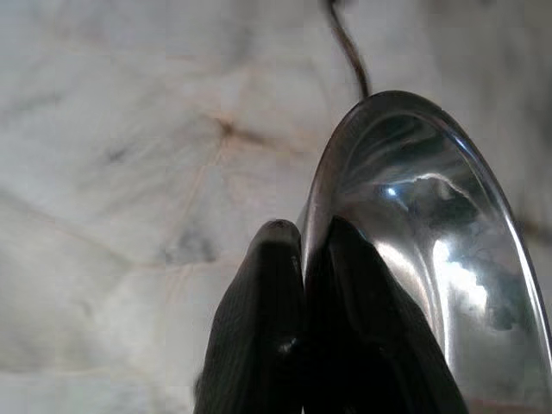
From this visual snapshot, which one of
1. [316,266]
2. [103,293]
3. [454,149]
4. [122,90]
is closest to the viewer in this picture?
[316,266]

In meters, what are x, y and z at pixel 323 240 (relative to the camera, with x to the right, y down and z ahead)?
(0.010, 0.007, 0.080)

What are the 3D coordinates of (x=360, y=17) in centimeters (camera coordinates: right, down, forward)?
(19.2, -44.8, 82.0)

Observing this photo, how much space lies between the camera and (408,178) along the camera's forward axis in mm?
180

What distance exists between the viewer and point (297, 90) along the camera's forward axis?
30.97 inches

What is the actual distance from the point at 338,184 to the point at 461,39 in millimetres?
951

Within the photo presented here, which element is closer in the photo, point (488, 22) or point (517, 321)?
point (517, 321)

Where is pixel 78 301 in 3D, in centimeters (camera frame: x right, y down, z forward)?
(-35.4, 16.7, 61.8)

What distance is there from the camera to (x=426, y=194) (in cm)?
18.7

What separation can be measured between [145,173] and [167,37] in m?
0.340

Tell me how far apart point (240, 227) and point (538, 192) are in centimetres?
70.2

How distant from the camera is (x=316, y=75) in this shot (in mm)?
795

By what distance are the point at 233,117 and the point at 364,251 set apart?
2.352 feet

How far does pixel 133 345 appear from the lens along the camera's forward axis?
2.038 ft

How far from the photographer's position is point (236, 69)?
78.2 cm

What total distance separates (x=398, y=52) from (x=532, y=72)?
346 millimetres

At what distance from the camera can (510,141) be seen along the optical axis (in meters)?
0.820

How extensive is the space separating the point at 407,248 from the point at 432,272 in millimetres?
22

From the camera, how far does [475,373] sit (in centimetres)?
18.2

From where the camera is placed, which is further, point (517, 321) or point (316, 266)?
point (517, 321)

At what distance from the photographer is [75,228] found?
631mm

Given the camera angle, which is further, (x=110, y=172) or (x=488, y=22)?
(x=488, y=22)

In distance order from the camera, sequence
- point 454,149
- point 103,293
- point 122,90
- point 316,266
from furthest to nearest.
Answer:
point 122,90
point 103,293
point 454,149
point 316,266
